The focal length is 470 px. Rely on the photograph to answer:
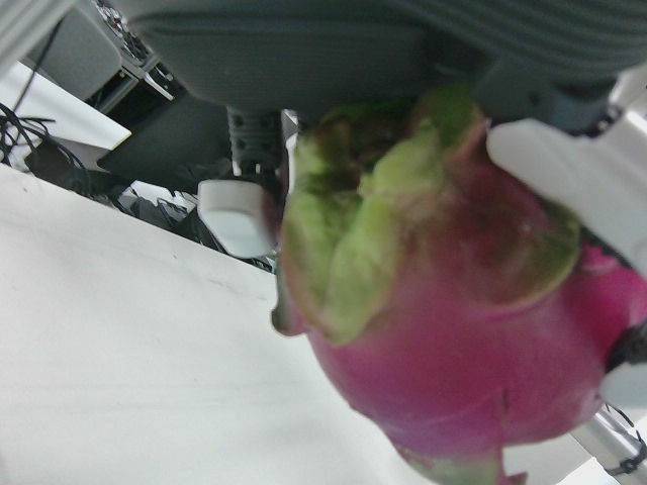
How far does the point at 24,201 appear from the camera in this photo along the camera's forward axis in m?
0.617

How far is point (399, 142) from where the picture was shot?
3.64 inches

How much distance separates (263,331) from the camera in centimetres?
97.2

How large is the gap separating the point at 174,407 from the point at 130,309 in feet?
0.509

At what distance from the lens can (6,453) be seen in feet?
1.175

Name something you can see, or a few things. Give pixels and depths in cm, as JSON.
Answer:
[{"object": "fruit", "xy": [455, 333], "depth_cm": 9.7}]

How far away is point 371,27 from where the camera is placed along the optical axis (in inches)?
2.99

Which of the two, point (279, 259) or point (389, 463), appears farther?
point (389, 463)

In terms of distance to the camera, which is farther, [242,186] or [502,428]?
[242,186]

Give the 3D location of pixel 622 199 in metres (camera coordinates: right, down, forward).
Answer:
(0.048, -0.007, 0.075)

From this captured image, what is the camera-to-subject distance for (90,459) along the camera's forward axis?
416 millimetres

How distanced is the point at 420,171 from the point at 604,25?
3.7cm

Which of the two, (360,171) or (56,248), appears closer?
(360,171)

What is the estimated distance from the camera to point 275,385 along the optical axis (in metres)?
0.833

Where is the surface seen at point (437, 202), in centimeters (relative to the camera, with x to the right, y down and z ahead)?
(2.2, -0.7, 9.2)

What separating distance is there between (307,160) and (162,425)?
50.9cm

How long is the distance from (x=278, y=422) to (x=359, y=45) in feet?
2.435

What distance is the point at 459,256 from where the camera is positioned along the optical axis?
9.3cm
